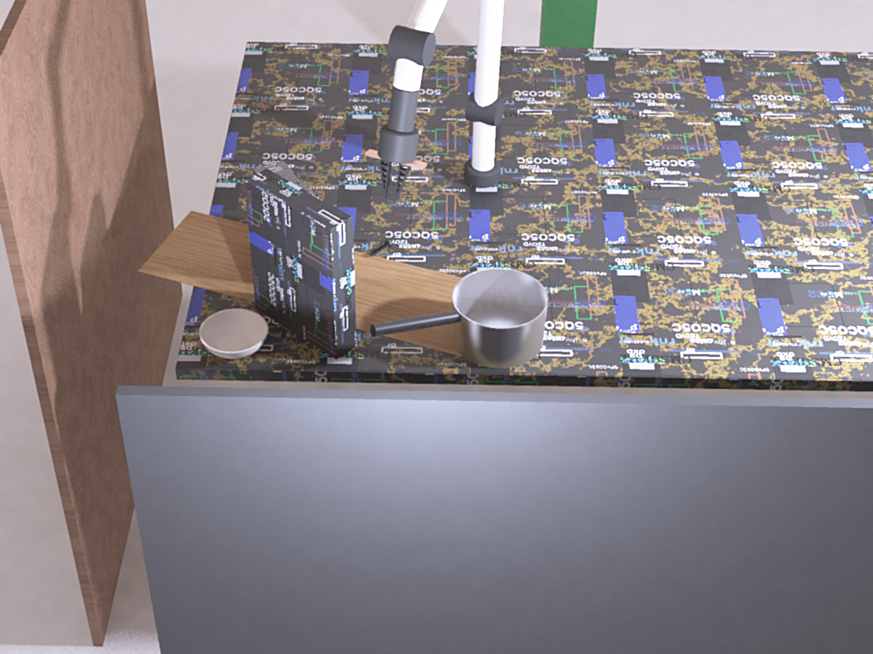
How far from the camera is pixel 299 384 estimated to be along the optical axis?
3748 millimetres

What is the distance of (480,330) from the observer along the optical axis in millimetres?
2581

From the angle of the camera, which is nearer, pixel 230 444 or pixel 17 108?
pixel 230 444

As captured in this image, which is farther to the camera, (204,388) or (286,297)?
(286,297)

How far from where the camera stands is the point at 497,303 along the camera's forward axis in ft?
8.999

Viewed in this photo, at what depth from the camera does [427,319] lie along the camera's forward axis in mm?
2566

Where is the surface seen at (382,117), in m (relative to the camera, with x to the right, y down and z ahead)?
(-0.119, -0.459, 3.253)

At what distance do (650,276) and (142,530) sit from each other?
1.078m

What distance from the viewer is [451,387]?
12.288ft

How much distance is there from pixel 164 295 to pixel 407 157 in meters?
1.404

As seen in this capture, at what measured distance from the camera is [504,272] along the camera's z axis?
2697 millimetres

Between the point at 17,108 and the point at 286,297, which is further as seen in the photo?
the point at 286,297

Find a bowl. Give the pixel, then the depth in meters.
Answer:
(234, 333), 2.688 meters

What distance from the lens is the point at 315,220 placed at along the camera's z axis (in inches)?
97.44

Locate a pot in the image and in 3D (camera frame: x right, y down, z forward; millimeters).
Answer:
(492, 308), at (103, -34, 2750)

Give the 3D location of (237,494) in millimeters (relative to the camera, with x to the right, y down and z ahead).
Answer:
(-311, 262, 2320)

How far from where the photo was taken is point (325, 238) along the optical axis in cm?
247.7

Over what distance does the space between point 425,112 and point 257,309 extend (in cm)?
75.3

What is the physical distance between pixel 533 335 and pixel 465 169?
565 mm
